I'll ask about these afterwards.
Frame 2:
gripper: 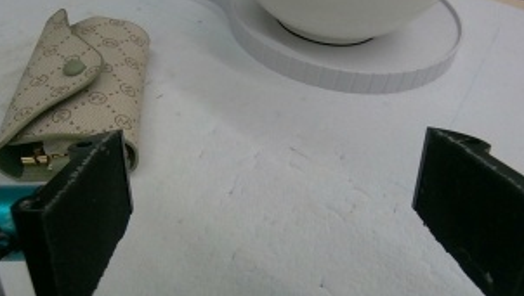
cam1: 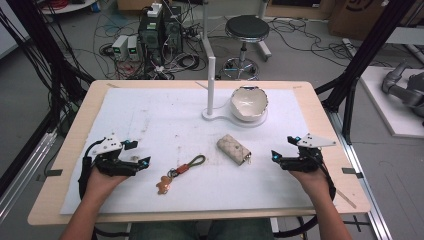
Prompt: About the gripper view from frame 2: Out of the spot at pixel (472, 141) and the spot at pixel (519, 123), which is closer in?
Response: The spot at pixel (472, 141)

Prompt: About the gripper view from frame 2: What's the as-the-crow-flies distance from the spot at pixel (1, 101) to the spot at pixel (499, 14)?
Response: About 0.379 metres

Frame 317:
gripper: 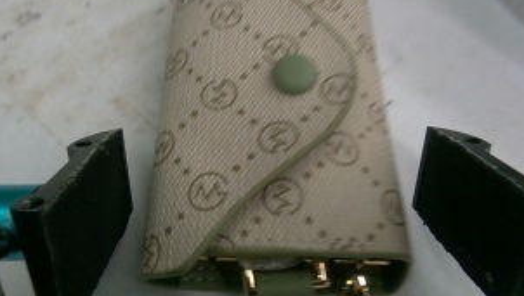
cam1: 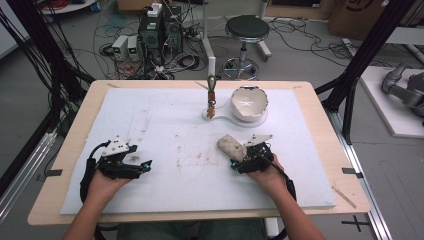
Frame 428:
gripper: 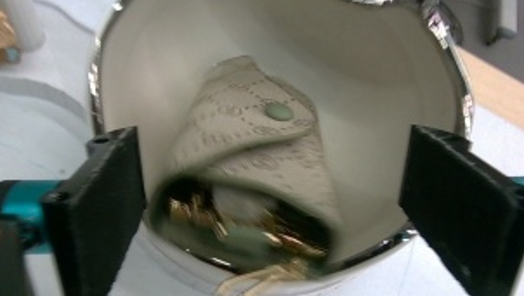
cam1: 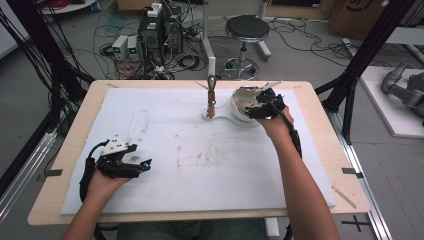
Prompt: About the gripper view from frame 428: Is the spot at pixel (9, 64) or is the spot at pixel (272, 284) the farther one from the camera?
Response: The spot at pixel (9, 64)

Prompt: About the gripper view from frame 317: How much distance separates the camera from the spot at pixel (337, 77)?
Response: About 0.086 metres

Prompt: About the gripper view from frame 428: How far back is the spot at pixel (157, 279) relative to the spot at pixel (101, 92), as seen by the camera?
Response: About 0.048 metres

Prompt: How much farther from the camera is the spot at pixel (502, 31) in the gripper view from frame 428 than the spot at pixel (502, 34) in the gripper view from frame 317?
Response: 1.226 metres

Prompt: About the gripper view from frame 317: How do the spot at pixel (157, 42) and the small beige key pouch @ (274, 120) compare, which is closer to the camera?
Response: The small beige key pouch @ (274, 120)

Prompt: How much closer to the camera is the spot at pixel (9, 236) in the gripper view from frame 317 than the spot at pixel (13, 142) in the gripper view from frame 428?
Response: 0.115 metres

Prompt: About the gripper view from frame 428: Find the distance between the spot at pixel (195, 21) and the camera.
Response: About 0.160 metres

